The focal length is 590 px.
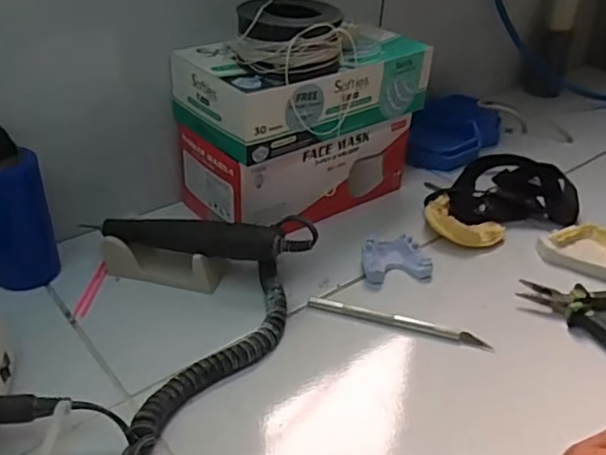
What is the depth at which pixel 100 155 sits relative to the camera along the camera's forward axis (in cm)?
57.3

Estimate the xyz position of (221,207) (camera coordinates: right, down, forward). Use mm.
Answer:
(-69, -17, 502)

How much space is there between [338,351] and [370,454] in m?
0.15

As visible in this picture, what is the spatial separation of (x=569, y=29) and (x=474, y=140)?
0.823ft

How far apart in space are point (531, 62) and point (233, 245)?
0.58 meters

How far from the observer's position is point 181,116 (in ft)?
1.66

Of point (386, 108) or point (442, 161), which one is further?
point (442, 161)

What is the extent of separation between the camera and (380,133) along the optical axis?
0.55 m

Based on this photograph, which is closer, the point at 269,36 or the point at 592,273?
the point at 269,36

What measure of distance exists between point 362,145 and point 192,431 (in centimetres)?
46.7

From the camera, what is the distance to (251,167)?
0.46m

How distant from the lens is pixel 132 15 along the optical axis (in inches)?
22.58

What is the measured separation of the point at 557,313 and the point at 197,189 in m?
0.32

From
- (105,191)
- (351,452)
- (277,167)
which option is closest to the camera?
(277,167)

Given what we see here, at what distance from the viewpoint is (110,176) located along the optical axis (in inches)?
22.57

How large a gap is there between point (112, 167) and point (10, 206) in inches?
6.24

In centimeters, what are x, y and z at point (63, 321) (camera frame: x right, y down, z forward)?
(-17.5, 6.8, 43.2)

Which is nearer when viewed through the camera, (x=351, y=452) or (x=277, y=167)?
(x=277, y=167)

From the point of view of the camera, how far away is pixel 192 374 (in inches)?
14.93

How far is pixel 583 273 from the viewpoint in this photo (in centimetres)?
50.2

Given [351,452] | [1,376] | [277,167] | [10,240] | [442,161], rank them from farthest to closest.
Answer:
[351,452] > [442,161] > [277,167] > [10,240] > [1,376]

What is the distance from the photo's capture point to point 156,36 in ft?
1.90

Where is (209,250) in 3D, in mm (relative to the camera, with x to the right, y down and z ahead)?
(-72, 18, 455)
